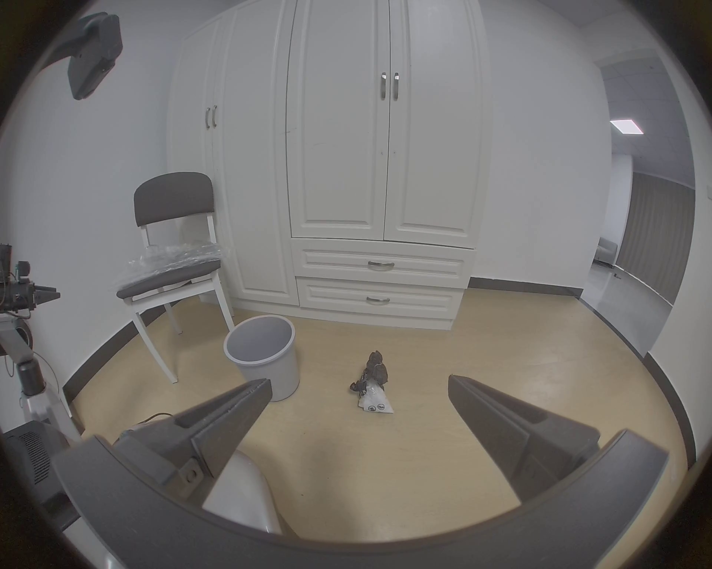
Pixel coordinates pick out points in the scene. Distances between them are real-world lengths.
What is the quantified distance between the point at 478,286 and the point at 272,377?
152.3cm

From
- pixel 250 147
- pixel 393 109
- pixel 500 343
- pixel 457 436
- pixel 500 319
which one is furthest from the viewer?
pixel 500 319

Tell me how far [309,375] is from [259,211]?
727 millimetres

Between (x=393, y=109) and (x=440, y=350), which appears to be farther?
(x=440, y=350)

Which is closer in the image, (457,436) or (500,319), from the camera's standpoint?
(457,436)

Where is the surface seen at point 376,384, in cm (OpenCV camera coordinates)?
(6.7, 32.2, 57.7)

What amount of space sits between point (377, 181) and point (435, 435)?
89.3 cm

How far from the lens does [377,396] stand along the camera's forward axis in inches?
22.05

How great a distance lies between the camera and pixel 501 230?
1173 millimetres

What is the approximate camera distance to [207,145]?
63.6 cm

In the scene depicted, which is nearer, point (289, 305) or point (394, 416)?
point (394, 416)

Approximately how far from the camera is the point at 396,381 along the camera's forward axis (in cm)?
67.9

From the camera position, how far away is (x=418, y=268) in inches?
30.80

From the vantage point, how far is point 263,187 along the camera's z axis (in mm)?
720

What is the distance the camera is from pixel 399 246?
2.476 feet

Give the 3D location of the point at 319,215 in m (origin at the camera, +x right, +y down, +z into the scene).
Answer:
(-0.149, -0.285, 0.751)

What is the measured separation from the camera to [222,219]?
807 millimetres

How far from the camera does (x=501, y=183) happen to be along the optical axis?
1.03m

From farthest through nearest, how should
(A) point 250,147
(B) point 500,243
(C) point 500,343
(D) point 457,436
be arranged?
(B) point 500,243, (C) point 500,343, (A) point 250,147, (D) point 457,436

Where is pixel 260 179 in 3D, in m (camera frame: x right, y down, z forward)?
(-0.403, -0.447, 0.705)

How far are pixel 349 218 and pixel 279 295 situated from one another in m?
0.55

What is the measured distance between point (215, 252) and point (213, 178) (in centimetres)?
47.3

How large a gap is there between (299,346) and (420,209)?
0.78 metres
